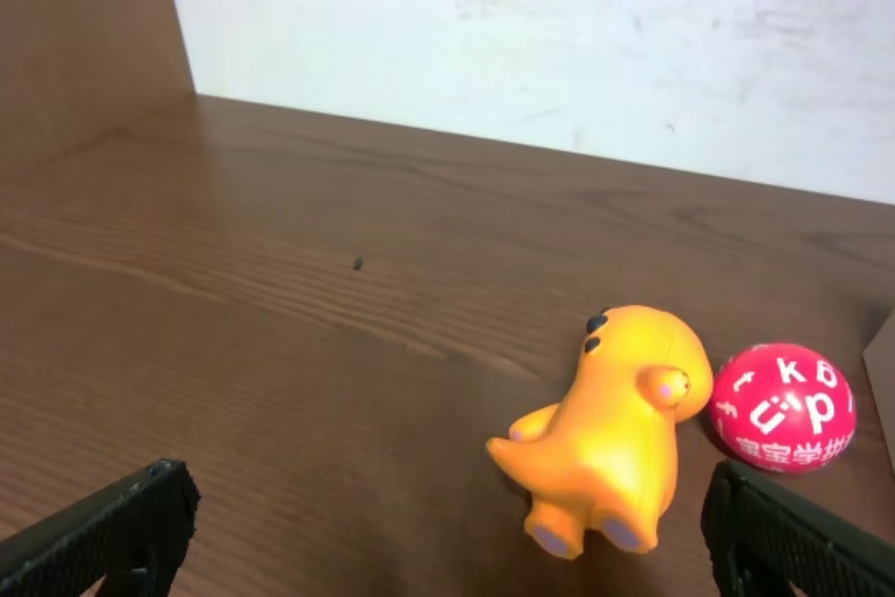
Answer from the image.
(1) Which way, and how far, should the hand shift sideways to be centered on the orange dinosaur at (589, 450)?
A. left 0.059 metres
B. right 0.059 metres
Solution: B.
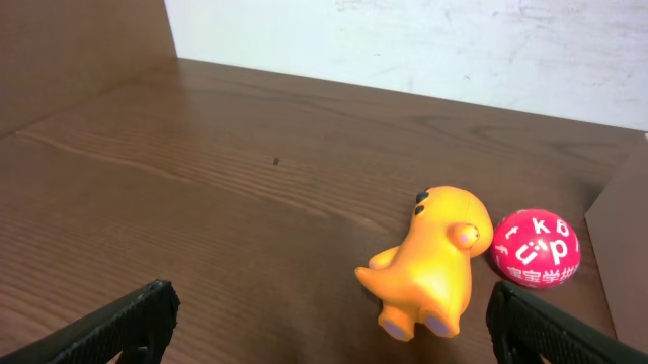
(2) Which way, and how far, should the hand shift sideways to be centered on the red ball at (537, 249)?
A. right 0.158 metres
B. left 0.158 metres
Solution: A.
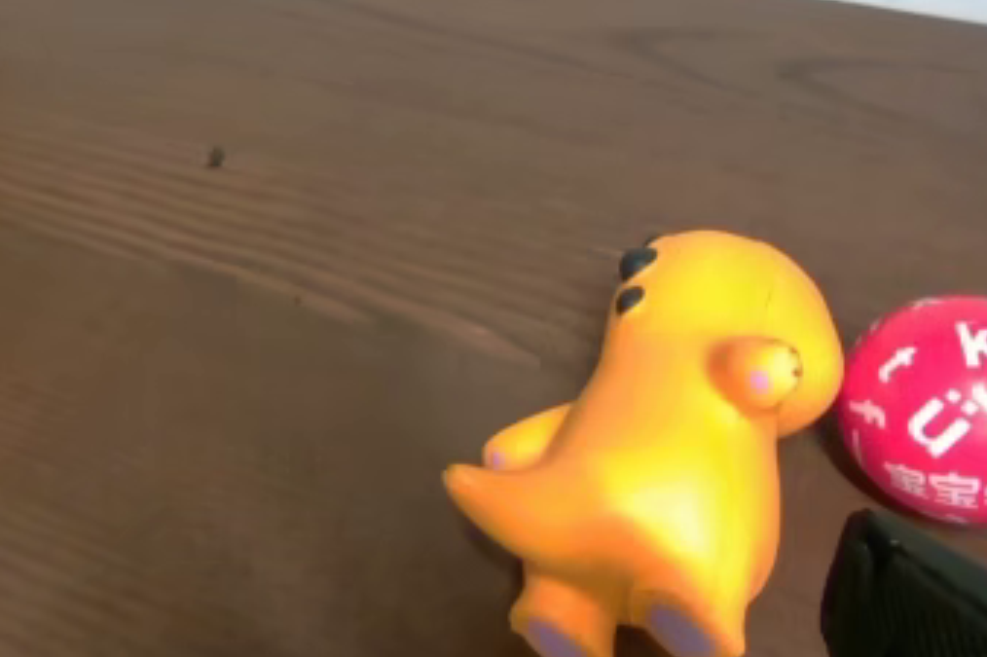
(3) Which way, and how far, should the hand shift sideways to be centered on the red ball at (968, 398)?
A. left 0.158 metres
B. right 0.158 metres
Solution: B.
